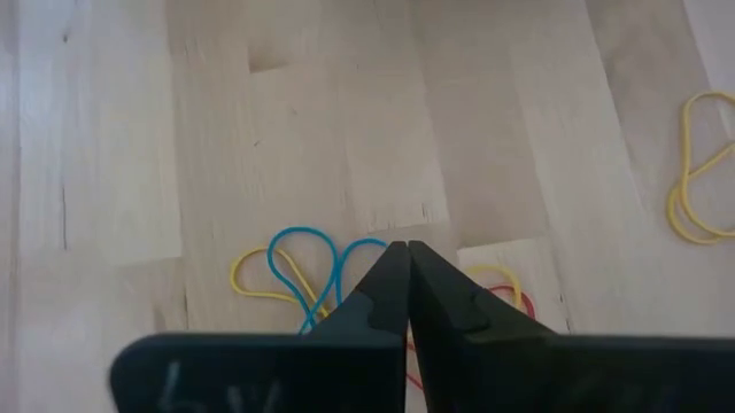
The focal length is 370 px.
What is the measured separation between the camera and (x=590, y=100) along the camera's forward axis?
0.626 ft

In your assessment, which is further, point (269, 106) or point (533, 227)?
point (269, 106)

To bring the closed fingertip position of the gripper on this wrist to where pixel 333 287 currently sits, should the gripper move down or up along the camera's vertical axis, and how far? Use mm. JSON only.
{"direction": "down", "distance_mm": 22}

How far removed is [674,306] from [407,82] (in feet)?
0.554

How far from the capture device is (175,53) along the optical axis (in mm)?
214

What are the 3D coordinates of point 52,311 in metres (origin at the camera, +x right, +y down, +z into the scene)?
(-0.166, 0.056, 0.195)

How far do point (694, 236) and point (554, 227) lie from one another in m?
0.065

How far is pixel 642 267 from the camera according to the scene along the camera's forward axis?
17.6cm

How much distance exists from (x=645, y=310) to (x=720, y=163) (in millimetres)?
82

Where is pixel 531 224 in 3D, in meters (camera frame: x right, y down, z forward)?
(0.081, 0.009, 0.183)

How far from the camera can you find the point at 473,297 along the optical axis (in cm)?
7.2

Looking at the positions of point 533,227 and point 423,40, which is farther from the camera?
point 423,40

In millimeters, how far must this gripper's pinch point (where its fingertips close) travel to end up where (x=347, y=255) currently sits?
81

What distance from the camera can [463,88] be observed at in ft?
0.648

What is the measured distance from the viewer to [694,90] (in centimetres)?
18.8

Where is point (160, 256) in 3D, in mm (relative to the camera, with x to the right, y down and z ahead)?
(-108, 27, 195)

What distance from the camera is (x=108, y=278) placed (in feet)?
0.641

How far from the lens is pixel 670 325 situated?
0.560ft

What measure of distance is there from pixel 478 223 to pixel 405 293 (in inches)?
4.61

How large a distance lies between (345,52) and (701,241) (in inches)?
7.91

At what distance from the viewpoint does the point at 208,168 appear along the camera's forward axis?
0.201 m

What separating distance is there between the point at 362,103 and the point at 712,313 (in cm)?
19.5

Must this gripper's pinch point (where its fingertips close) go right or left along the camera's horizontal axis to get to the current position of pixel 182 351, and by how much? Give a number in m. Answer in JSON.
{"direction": "left", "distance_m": 0.027}

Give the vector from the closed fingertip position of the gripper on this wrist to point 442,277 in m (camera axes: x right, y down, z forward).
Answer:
(0.007, -0.003, -0.026)
